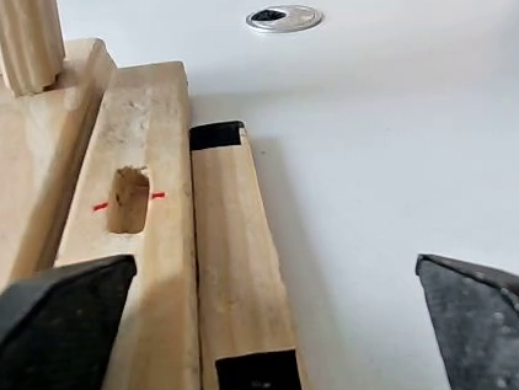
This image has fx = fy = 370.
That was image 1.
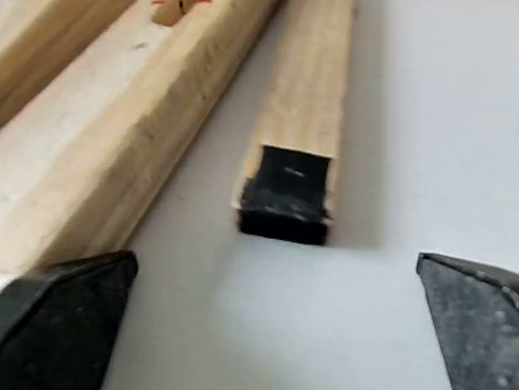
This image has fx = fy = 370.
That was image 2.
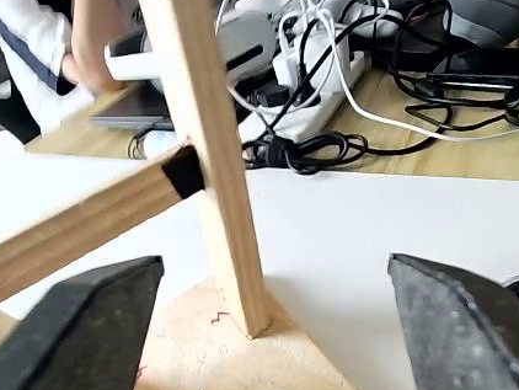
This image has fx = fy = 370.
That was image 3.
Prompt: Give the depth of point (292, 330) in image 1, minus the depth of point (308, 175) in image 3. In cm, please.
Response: -28.2 centimetres.

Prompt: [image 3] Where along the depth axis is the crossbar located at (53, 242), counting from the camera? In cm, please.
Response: 16.7 centimetres.

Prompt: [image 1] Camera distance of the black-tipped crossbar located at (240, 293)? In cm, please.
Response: 10.4 centimetres.

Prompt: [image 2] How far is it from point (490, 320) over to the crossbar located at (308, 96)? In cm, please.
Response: 9.1 centimetres.

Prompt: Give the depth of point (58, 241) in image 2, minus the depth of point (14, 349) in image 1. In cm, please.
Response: 2.7 centimetres.

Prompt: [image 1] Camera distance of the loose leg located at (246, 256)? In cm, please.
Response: 11.4 centimetres.

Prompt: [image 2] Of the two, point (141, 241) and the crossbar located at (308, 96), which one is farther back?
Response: The crossbar located at (308, 96).

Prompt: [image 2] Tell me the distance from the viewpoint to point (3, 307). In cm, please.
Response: 6.2 centimetres.

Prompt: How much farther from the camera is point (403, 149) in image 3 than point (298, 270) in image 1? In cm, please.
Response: 25.6 centimetres.

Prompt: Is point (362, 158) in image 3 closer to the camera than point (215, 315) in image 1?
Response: No.

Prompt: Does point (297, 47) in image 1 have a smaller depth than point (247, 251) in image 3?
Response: No.

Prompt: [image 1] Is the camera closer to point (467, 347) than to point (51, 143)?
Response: Yes.

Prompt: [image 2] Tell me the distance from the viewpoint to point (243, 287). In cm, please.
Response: 10.0 centimetres.

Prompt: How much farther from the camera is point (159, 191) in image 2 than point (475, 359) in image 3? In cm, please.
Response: 6.3 centimetres.

